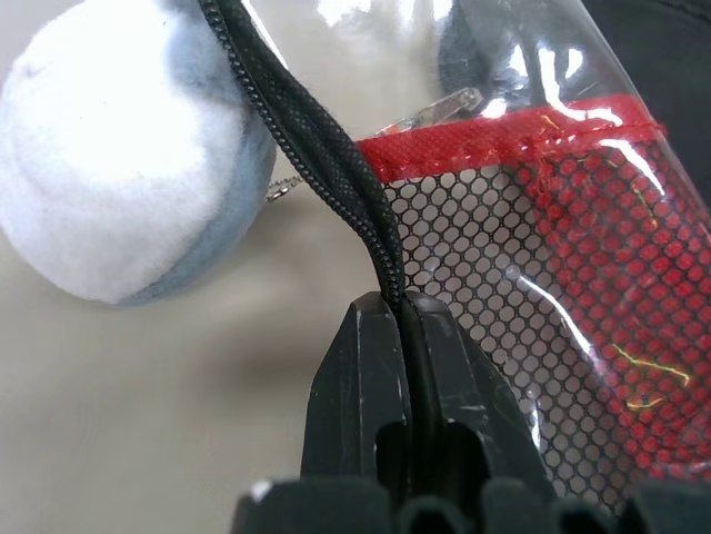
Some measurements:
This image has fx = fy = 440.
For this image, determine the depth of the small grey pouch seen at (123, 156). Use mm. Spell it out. Ninety millimetres.
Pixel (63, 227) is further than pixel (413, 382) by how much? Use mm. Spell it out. Twenty-seven millimetres.
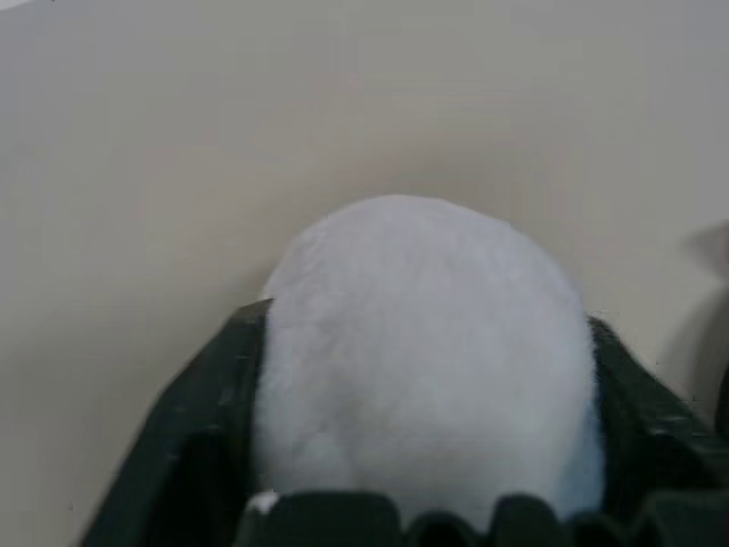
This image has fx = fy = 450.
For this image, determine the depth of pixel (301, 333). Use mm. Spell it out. Seventy-five millimetres.
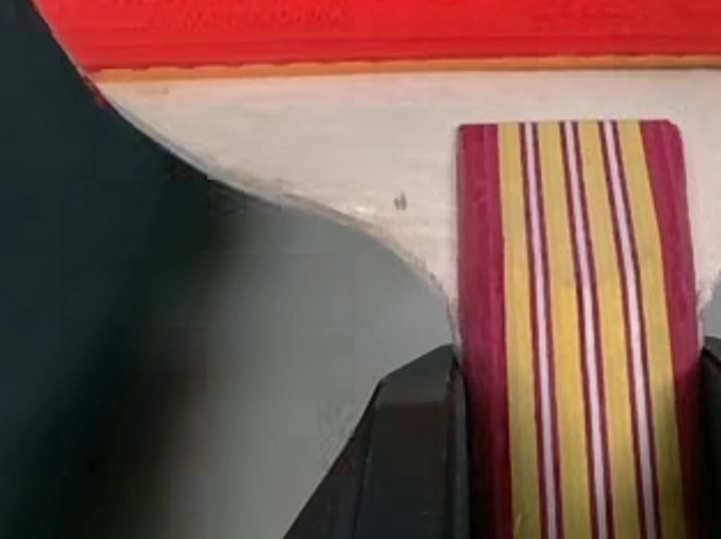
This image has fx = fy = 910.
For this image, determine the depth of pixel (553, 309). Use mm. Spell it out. Eighty-nine millimetres.
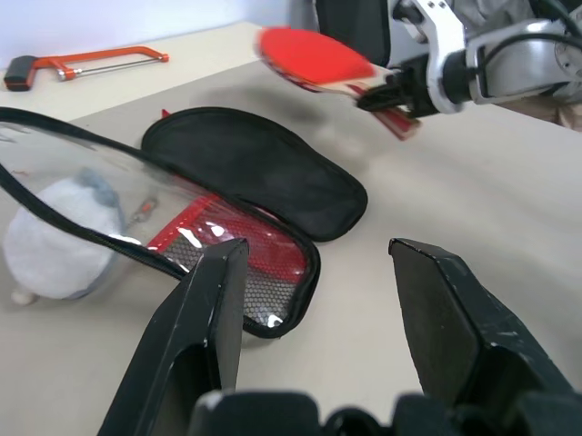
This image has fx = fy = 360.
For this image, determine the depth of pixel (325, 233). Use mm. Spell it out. Three hundred twenty-three millimetres.
